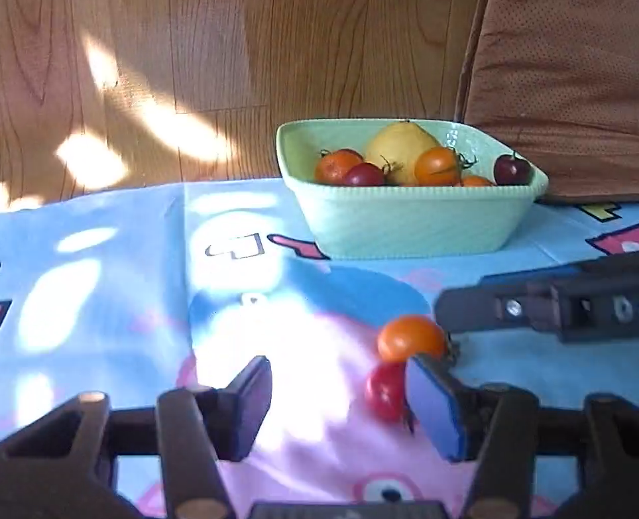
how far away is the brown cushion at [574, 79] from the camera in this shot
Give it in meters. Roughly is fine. It's about 0.48 meters away.
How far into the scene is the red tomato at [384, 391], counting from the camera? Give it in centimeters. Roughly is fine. Looks like 19 centimeters.
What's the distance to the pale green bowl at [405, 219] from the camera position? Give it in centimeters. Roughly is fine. Maybe 28 centimeters.
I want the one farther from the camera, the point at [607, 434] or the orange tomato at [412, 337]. That's the orange tomato at [412, 337].
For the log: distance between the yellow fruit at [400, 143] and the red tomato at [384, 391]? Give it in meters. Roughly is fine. Close to 0.21 meters.
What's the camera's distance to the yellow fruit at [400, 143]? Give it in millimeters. It's about 348 millimeters away.
